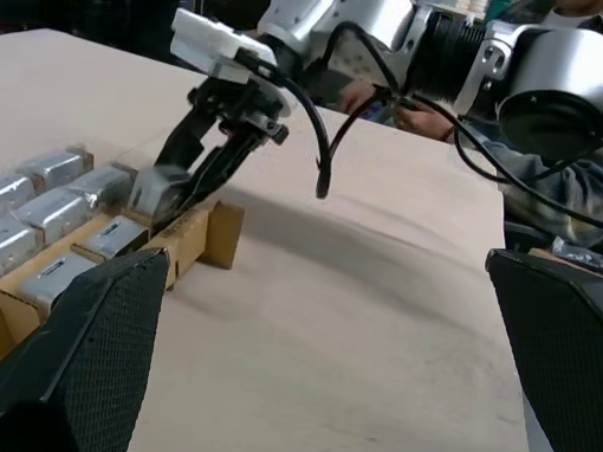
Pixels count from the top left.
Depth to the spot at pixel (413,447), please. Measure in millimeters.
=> 255
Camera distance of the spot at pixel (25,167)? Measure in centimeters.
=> 32.4
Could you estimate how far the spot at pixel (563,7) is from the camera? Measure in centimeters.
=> 85.9
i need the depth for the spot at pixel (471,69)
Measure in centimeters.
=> 31.7
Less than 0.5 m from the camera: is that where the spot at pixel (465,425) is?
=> Yes
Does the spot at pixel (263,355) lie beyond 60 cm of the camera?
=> No
